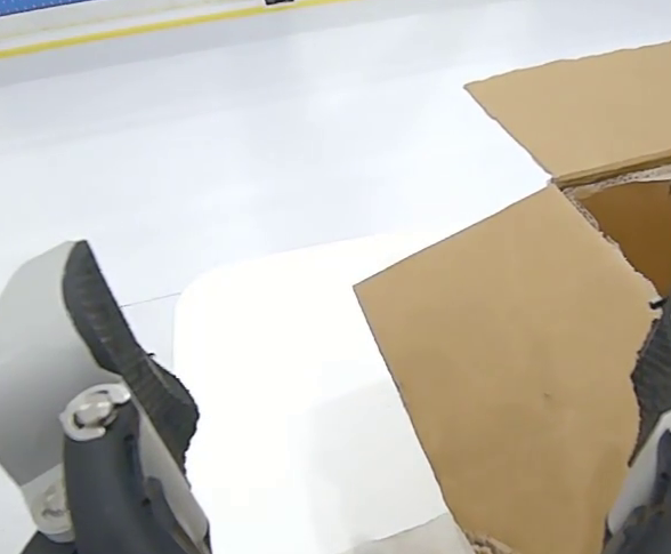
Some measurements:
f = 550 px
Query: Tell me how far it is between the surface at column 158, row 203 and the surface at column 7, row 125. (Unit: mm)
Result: 871 mm
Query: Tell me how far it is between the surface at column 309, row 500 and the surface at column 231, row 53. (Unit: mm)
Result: 2267 mm
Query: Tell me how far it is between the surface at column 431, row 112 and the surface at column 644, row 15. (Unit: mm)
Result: 1293 mm
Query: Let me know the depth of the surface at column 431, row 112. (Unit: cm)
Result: 183.9 cm
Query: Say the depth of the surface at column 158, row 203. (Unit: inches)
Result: 63.7 in
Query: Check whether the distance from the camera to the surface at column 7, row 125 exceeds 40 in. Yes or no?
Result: yes
